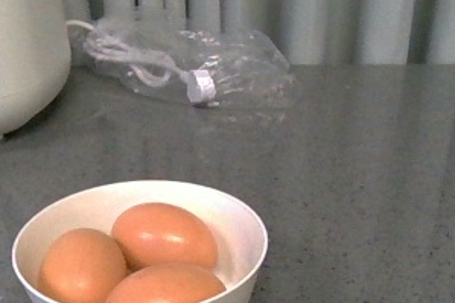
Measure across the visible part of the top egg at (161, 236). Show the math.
True size ~ 5.1 cm
Endpoints: (113, 236), (213, 236)
Size in pixels = 213 - 113 = 100 px
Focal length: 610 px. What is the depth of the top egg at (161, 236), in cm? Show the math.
Depth = focal length * true size / size in pixels = 610 * 5.1 / 100 = 31.1 cm
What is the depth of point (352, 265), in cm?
34.7
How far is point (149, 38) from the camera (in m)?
0.648
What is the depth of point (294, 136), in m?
0.518
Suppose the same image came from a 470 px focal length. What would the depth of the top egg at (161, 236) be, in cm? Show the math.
Depth = focal length * true size / size in pixels = 470 * 5.1 / 100 = 24.0 cm
